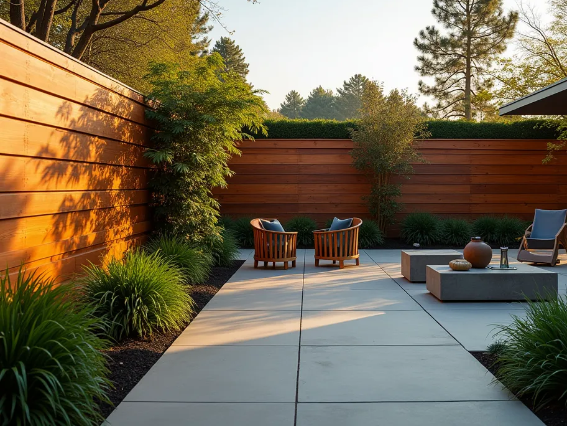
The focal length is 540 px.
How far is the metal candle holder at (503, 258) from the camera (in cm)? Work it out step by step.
Endpoints: (487, 268), (517, 268)
Actual span ≈ 34.6 cm
Span in the image = 517 - 487 = 30 px
Distance from the camera = focal length * actual span / span in the image = 540 * 34.6 / 30 = 622.8 cm
